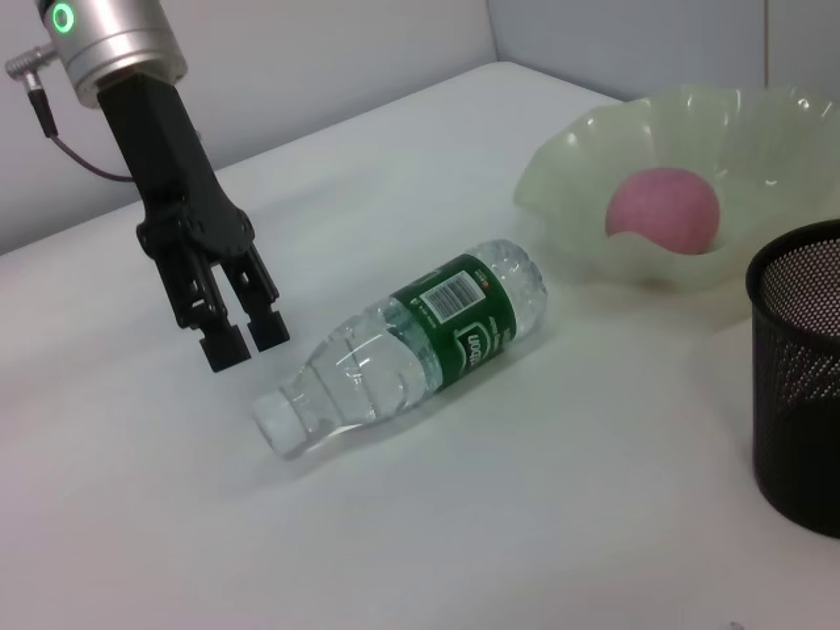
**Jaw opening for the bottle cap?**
Probably around 1.9 cm.

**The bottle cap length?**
Roughly 3.3 cm.

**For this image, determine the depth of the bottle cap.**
Approximately 41.7 cm.

